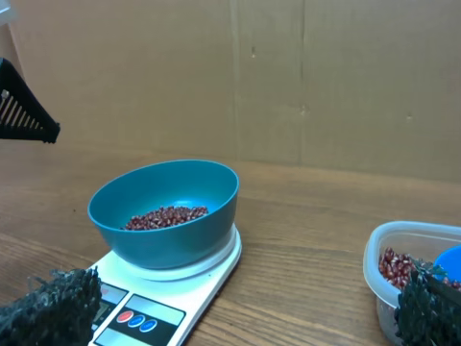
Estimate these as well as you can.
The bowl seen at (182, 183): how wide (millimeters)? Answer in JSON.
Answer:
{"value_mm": 135}
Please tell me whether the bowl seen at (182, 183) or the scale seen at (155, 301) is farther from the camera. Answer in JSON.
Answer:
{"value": "bowl"}
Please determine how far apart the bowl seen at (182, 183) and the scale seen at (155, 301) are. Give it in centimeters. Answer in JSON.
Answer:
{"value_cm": 16.9}
